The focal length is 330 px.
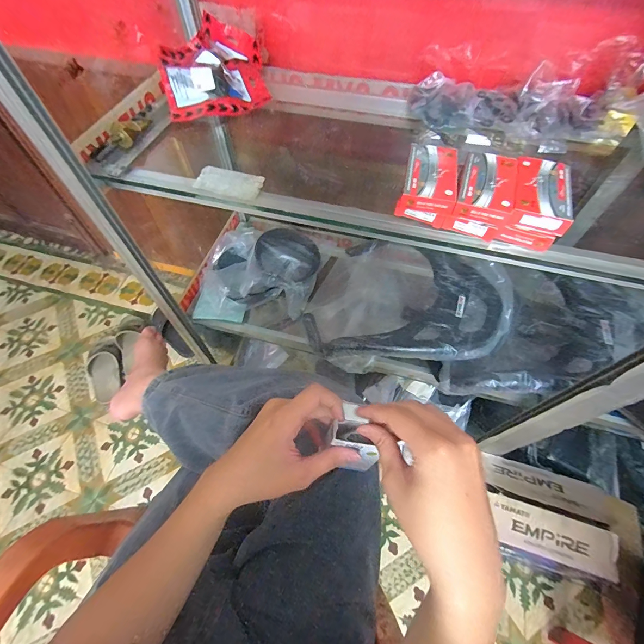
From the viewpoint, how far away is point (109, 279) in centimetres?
139.7

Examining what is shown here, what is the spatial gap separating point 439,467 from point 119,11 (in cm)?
68.4

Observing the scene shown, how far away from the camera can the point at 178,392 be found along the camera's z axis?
21.72 inches

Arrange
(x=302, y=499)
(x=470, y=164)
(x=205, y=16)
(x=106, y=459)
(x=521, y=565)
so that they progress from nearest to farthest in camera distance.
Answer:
1. (x=470, y=164)
2. (x=302, y=499)
3. (x=205, y=16)
4. (x=521, y=565)
5. (x=106, y=459)

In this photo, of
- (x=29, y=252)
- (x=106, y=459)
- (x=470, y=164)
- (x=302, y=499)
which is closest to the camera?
(x=470, y=164)

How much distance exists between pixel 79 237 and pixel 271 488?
5.381 ft

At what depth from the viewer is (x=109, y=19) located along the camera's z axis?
0.45 metres

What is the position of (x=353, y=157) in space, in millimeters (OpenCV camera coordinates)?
(83, -436, 865)

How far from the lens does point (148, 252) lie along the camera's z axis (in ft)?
3.84

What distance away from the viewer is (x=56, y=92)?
1.273 feet

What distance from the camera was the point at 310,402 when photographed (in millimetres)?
300

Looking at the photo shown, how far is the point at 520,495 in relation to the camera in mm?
746

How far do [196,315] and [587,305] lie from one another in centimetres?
81.7

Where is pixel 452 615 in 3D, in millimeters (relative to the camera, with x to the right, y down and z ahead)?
(86, 193, 214)

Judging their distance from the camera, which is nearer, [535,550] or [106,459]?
[535,550]

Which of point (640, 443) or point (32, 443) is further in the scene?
point (32, 443)

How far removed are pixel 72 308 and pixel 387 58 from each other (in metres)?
1.42

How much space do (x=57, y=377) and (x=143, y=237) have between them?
1.949 ft

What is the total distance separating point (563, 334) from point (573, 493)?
1.400 ft

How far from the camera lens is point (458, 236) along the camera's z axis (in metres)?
0.38

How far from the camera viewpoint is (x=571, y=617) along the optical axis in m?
0.82

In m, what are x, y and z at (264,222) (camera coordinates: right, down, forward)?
(-0.165, -0.285, 0.931)
